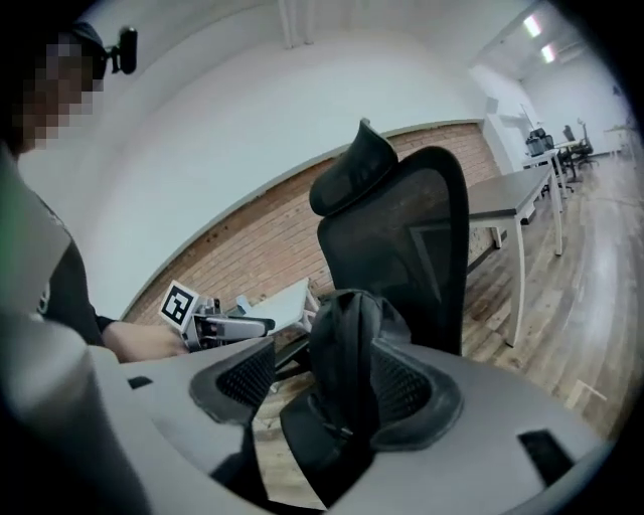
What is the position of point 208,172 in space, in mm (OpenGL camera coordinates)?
(-777, 594, -808)

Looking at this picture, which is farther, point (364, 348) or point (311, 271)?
point (311, 271)

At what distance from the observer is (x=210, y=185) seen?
0.825 m

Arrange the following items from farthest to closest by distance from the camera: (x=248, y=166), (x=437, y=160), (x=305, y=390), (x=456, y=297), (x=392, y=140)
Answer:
(x=392, y=140), (x=248, y=166), (x=305, y=390), (x=456, y=297), (x=437, y=160)

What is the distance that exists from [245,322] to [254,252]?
34.50 inches

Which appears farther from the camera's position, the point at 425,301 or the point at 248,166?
the point at 248,166

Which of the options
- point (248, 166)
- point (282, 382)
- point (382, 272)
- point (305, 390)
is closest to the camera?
point (382, 272)

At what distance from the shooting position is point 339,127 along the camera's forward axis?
0.821 m

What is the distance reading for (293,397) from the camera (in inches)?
36.64

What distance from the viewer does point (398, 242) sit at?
326 mm

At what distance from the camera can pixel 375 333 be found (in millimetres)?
219

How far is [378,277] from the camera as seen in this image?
1.322 ft

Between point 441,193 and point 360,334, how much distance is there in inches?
11.04

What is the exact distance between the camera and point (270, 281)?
3.415 ft

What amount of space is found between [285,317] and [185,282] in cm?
111.7

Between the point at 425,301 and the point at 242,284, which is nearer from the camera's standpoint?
the point at 425,301

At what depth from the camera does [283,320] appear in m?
0.514

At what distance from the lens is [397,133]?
0.900 meters

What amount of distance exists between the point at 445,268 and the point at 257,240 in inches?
40.87

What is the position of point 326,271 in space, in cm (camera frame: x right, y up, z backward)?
(2.5, -8.1, -105.4)

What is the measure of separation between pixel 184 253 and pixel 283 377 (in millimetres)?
1371

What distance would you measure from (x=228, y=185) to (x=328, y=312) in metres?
1.005

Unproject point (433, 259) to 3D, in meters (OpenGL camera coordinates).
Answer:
(0.214, 0.001, -0.258)
